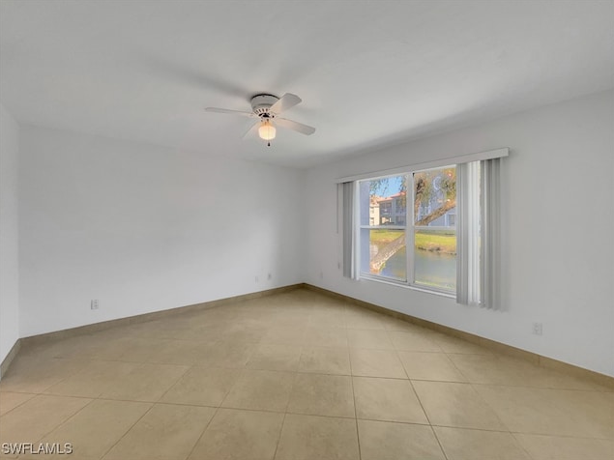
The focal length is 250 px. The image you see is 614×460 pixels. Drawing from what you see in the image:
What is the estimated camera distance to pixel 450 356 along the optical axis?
254cm

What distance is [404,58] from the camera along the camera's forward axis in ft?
5.49

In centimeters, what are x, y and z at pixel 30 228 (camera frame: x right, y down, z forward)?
(-311, -2, 277)

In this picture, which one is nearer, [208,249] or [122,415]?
[122,415]

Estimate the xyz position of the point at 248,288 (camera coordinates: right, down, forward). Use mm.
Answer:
(-1078, 1072, 4510)

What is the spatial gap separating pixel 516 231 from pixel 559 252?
0.36m

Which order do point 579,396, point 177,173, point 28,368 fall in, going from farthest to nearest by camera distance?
point 177,173, point 28,368, point 579,396

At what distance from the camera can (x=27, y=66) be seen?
1.74 meters

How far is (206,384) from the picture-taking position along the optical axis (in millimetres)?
2092

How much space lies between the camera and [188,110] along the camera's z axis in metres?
2.43

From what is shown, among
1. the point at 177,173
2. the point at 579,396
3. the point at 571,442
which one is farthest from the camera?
the point at 177,173

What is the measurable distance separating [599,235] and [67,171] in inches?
217

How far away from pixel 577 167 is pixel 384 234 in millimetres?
2242

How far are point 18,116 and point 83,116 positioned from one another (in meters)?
0.66

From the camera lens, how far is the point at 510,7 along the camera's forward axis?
128cm

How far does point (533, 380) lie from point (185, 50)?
3.74m

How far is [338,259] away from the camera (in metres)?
4.55

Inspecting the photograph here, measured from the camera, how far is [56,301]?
2.91 metres

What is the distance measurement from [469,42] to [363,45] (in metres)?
0.65

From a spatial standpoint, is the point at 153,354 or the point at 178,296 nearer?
the point at 153,354

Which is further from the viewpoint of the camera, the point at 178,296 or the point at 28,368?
the point at 178,296

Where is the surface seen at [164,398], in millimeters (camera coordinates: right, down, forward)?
(-1098, 1306, 1907)

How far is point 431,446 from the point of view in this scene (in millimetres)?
1498
